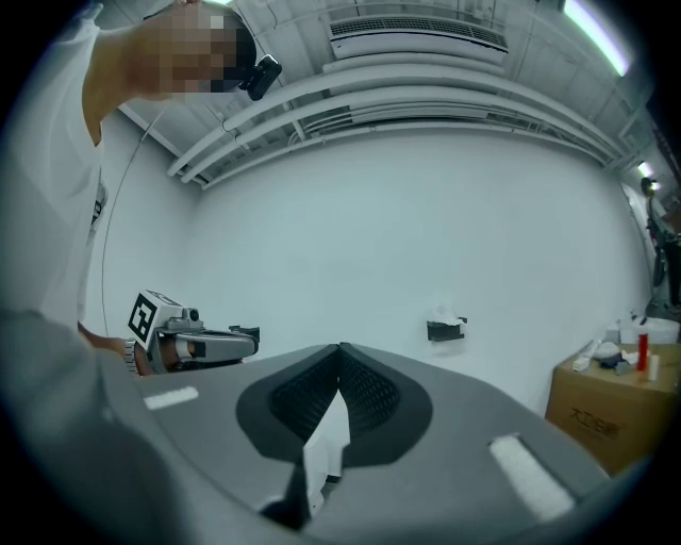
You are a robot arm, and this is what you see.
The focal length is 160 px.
* **distance from the holder seen at column 445, row 332 to the surface at column 393, row 210:** 29.2 inches
* **line length the surface at column 277, row 142 to the surface at column 476, row 362:** 95.6 inches
* **the holder seen at column 445, row 332 camera distance:** 27.1 inches
* **depth reading for the surface at column 476, row 362:** 24.2 inches
* **the surface at column 231, row 310 distance from viewpoint:** 41.8 inches
* **d_depth(the surface at column 238, row 218, the surface at column 393, row 210):** 13.4 inches
